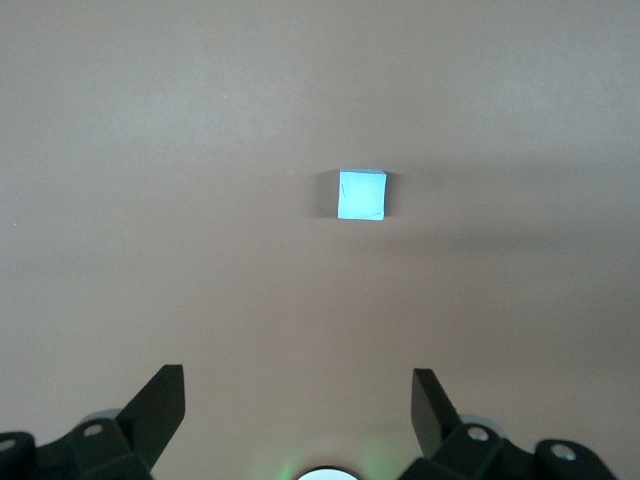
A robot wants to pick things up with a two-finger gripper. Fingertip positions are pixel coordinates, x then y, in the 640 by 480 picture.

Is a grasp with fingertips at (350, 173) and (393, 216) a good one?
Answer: No

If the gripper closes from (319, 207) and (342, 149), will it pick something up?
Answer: No

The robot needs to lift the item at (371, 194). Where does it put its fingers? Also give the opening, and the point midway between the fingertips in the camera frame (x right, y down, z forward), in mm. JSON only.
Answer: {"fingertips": [[331, 192], [388, 194]], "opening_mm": 78, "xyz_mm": [50, -69, 528]}

